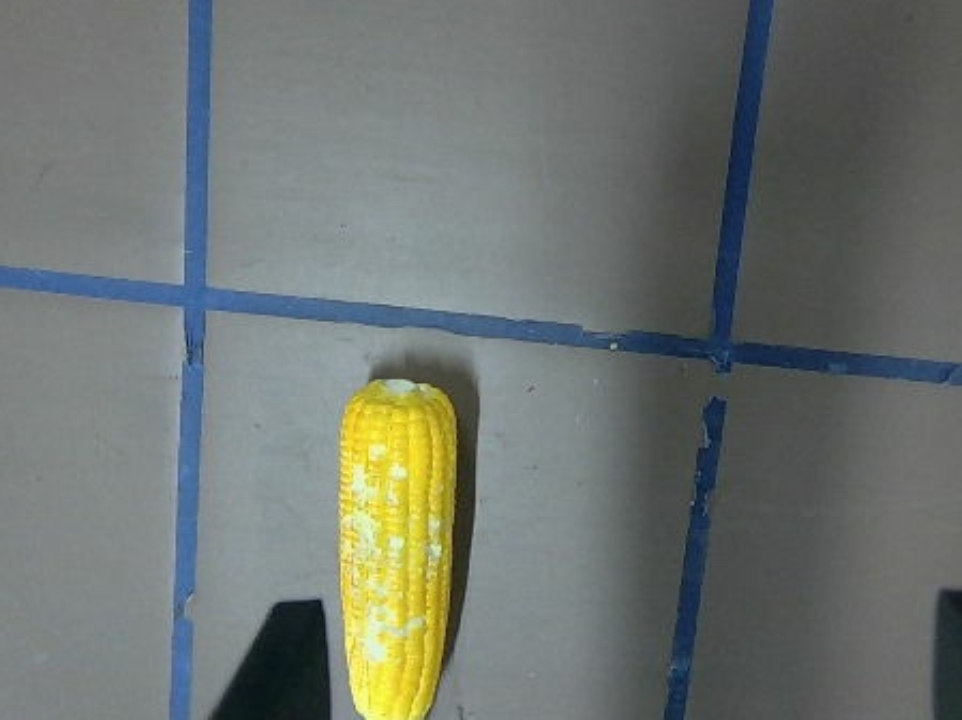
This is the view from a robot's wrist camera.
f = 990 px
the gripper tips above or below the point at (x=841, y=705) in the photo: Above.
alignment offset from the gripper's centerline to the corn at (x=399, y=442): Left by 7.5 centimeters, down by 4.4 centimeters.
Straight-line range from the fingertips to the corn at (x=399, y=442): 26.0 centimeters.
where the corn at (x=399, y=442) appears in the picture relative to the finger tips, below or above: Above.
